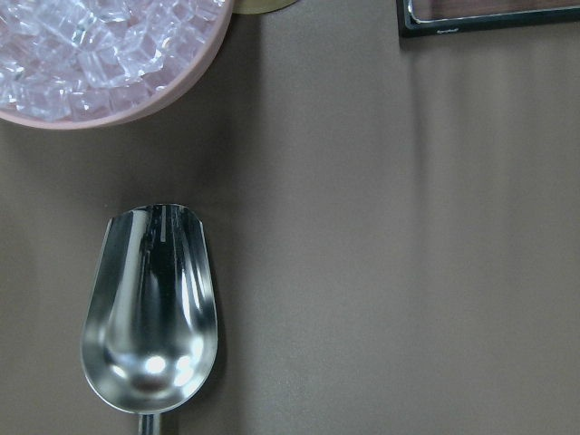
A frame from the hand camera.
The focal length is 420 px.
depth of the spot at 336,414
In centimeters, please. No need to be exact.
Somewhere near 34 centimeters.
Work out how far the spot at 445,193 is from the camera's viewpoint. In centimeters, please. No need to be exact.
33 centimeters.
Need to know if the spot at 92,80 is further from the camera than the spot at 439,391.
No.
